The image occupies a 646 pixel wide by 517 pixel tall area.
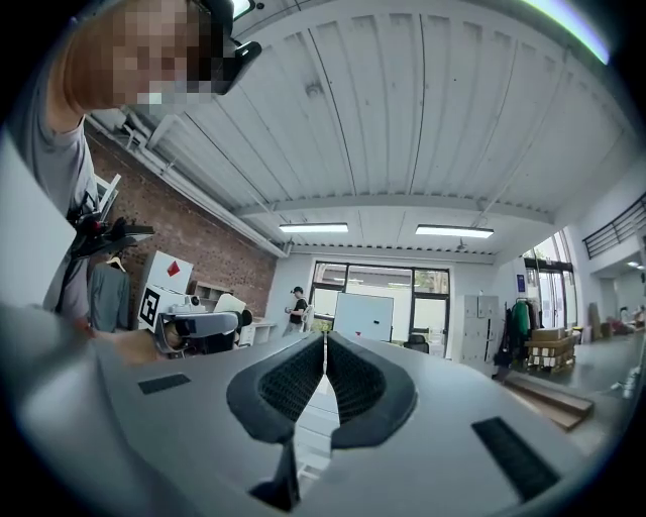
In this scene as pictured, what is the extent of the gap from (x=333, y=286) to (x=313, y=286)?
577mm

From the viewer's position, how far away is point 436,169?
1.329 meters

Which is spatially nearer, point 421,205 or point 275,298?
point 421,205

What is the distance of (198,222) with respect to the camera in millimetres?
2202

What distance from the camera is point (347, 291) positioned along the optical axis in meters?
3.887

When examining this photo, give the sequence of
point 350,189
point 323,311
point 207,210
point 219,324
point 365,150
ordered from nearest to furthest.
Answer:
point 219,324
point 365,150
point 350,189
point 207,210
point 323,311

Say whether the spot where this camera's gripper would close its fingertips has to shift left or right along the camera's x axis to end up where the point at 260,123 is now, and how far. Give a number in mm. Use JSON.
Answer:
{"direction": "left", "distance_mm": 632}

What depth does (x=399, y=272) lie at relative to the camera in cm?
364.6

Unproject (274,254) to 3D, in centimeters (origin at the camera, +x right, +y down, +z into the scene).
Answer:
(-143.5, -7.2, 431.9)

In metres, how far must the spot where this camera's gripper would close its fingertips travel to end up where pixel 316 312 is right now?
4.173

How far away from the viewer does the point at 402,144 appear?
1208 mm

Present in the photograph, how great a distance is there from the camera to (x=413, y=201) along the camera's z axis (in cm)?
174.8

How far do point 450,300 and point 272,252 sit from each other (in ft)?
15.860

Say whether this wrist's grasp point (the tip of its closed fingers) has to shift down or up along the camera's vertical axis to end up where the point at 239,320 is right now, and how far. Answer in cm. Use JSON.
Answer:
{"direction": "down", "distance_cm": 3.8}

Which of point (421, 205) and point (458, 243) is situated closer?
point (421, 205)

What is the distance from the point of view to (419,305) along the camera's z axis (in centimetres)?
322.4

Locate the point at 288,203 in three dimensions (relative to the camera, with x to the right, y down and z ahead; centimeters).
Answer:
(-57.5, -88.5, 238.4)

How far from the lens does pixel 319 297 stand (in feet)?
13.536

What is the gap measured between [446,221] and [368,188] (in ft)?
4.937

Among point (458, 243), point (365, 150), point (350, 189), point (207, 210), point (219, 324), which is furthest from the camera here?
point (458, 243)

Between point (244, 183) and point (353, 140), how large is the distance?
175.9 cm

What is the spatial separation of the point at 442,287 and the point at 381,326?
1.951m

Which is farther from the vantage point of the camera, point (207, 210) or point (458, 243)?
point (458, 243)

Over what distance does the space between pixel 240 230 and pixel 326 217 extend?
178.3 cm

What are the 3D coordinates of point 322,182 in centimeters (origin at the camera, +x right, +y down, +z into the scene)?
(-1.1, -101.9, 194.0)

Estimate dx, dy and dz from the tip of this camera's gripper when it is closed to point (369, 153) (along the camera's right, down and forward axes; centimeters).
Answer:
(50.3, -115.4, 129.7)

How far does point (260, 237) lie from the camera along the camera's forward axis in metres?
3.219
